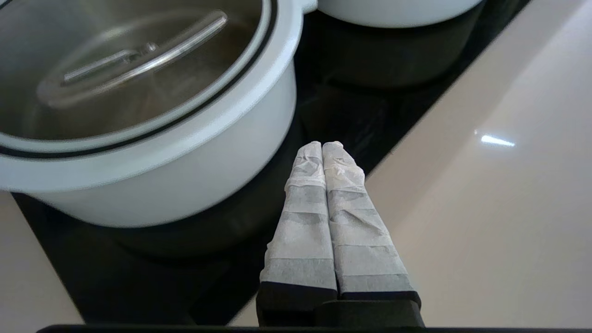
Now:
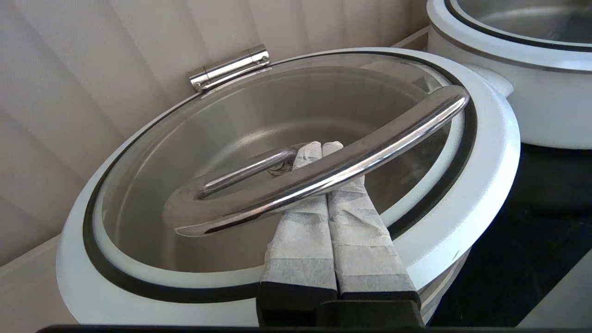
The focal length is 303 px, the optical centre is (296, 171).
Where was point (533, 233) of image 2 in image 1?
[360, 96]
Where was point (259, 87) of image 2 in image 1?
out of view
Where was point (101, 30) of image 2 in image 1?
out of view
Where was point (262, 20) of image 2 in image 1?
out of view
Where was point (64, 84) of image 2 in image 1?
out of view
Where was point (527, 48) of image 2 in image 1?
out of view
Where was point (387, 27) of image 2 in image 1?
out of view
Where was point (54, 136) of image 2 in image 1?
out of view
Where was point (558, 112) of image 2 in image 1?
out of view
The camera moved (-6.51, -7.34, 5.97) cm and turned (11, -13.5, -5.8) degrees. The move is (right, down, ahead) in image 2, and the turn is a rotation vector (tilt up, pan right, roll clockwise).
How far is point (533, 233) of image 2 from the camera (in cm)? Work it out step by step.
Same point in image 1: (360, 96)
Lens distortion: small
Corrected for the turn = (360, 96) rotated by (-11, 13.5, 5.8) degrees = (442, 163)
Parallax in x = 442 - 533 = -91 px
Pixels from centre = 442 - 296 = 146 px
Depth = (focal length · move right - pixels from centre · move ahead) / parallax = (303 · (-6.51) - 146 · 5.97) / (-91) = (-1972.53 - 871.62) / (-91) = -2844.15 / (-91) = 31.3 cm
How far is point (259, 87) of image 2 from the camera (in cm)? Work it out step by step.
Same point in image 1: out of view, so can't triangulate
Estimated depth ≈ 37.4 cm
